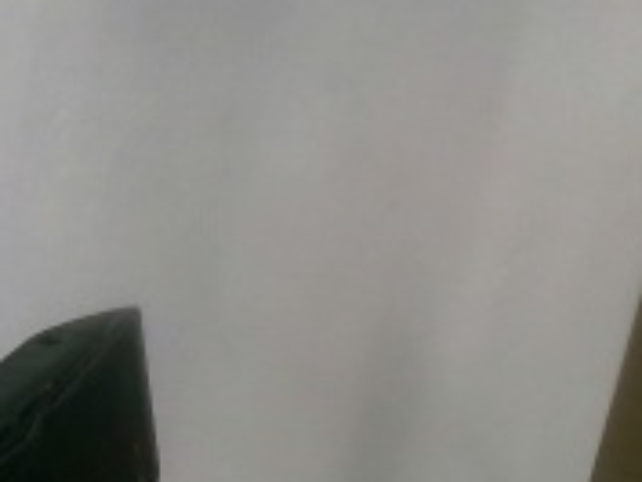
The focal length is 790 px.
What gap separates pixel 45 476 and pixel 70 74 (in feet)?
0.59

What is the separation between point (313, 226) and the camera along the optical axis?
0.759 feet

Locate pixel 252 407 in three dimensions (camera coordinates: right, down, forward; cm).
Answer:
(-2.0, 5.0, 23.6)

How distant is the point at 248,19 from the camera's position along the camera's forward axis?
228 mm

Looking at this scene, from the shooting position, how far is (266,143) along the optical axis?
230 millimetres

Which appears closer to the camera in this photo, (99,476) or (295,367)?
(99,476)

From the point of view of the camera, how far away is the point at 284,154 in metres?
0.23

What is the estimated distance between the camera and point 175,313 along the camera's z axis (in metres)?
0.23

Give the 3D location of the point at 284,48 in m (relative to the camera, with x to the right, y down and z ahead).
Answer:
(-0.010, -0.054, 0.228)

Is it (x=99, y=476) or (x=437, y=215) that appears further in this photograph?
(x=437, y=215)

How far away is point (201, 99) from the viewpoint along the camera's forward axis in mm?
231

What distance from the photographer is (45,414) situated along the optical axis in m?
0.07

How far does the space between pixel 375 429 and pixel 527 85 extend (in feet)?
0.36

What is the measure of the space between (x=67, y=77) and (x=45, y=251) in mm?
50

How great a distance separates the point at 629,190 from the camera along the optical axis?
0.23 m

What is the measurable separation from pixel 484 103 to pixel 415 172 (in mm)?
28

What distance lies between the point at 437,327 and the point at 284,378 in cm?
4.8

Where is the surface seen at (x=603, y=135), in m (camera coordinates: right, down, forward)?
(0.083, -0.031, 0.225)

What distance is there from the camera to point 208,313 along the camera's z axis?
0.771ft

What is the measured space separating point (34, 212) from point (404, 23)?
0.12m
